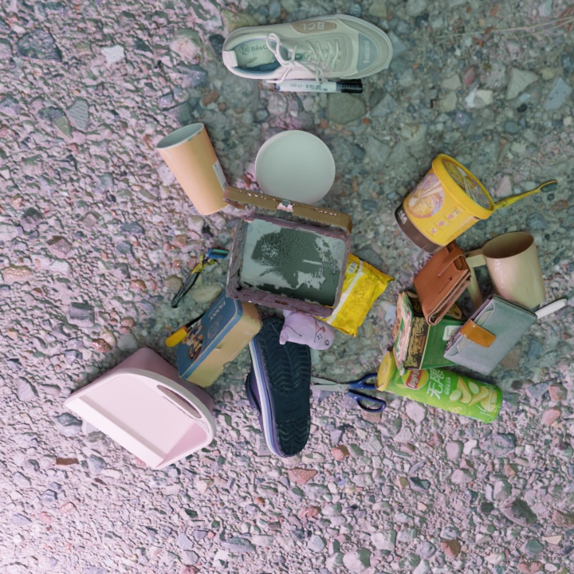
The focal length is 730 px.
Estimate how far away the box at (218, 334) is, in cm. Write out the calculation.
Edge pixels: (248, 302), (181, 378)
Actual span across the view ≈ 16.7 cm
Span in the image = √((248 − 181)² + (378 − 302)²) = 101 px
Depth = focal length × actual span ÷ span in the image = 730 × 16.7 ÷ 101 = 120.7 cm
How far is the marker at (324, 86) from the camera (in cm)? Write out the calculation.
Edge pixels: (275, 86), (363, 86)
Actual span across the view ≈ 12.9 cm
Span in the image = 363 − 275 = 88 px
Depth = focal length × actual span ÷ span in the image = 730 × 12.9 ÷ 88 = 107.0 cm
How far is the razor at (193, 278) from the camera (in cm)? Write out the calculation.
Edge pixels: (226, 249), (171, 306)
Actual span across the view ≈ 13.1 cm
Span in the image = √((226 − 171)² + (306 − 249)²) = 79 px
Depth = focal length × actual span ÷ span in the image = 730 × 13.1 ÷ 79 = 121.1 cm
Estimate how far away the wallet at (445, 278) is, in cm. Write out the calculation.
Edge pixels: (465, 255), (421, 307)
Actual span across the view ≈ 10.7 cm
Span in the image = √((465 − 421)² + (307 − 255)²) = 68 px
Depth = focal length × actual span ÷ span in the image = 730 × 10.7 ÷ 68 = 114.9 cm
